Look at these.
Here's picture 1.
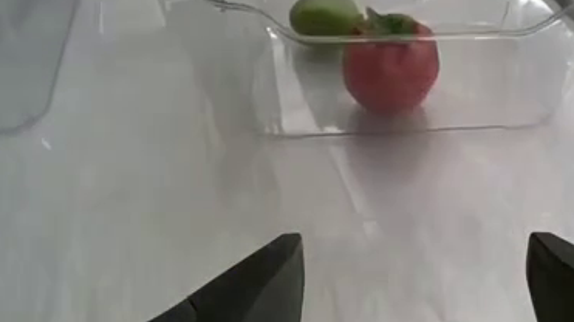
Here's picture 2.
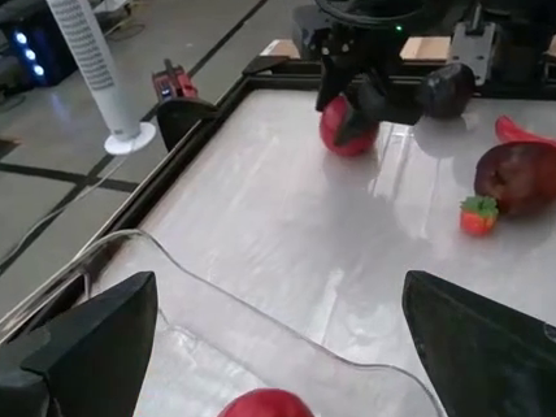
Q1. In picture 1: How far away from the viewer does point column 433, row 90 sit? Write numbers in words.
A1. thirty-two centimetres

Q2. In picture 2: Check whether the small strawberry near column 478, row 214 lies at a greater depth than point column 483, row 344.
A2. yes

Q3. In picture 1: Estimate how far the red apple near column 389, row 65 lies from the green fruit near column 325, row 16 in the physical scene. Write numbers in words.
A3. eleven centimetres

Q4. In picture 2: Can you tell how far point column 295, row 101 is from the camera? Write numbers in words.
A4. sixty-three centimetres

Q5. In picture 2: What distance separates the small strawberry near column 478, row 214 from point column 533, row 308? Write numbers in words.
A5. nine centimetres

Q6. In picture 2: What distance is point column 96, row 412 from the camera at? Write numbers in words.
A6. seven centimetres

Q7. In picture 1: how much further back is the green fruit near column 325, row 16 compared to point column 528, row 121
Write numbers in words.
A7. six centimetres

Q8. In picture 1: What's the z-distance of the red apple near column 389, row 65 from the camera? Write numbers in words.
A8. thirty-one centimetres

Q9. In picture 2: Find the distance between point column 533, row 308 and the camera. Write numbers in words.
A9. thirty-four centimetres

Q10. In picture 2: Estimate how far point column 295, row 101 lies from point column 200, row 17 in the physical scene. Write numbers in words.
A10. three hundred forty-eight centimetres

